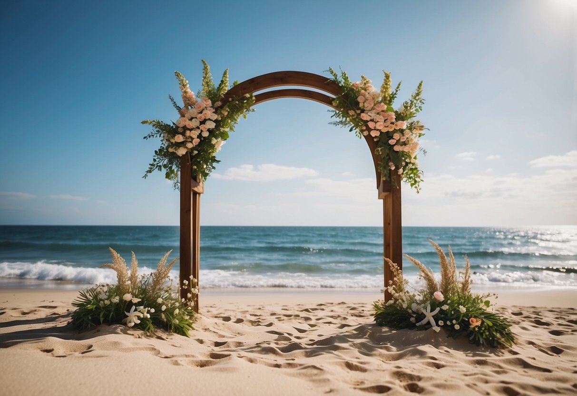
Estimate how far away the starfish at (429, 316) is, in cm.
327.1
